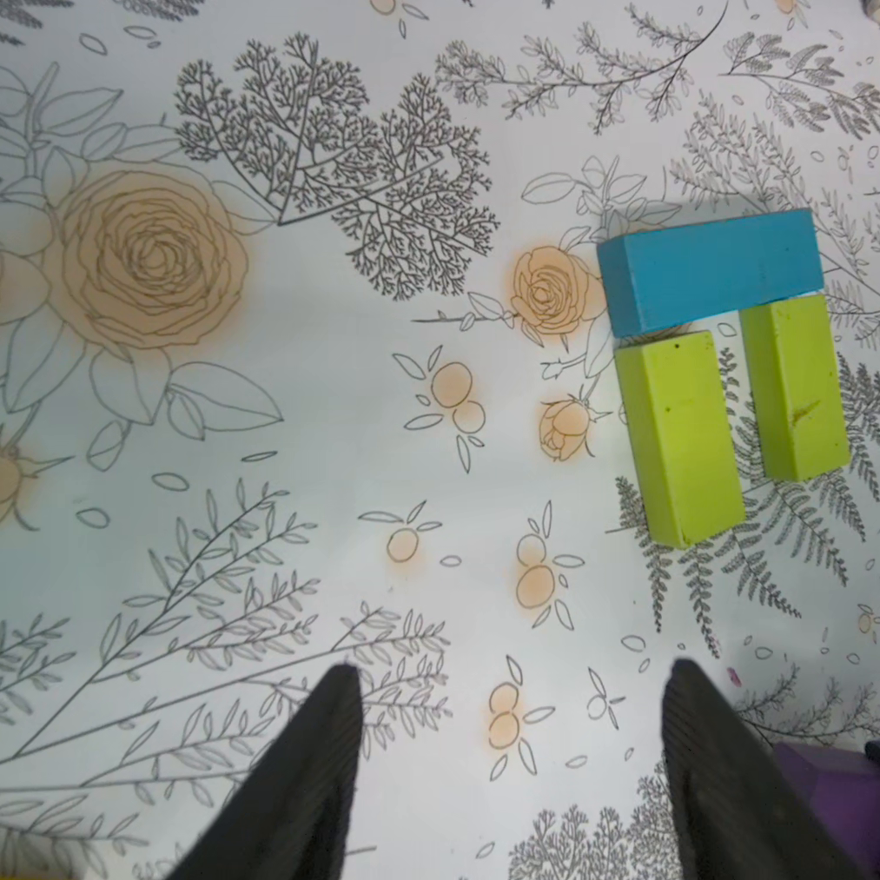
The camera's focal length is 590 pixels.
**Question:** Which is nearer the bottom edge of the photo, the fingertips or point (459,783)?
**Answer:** point (459,783)

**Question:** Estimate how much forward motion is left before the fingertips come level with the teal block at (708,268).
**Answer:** 12.2 cm

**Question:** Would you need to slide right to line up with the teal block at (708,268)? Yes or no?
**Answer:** yes

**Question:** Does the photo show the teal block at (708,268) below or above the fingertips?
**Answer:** above

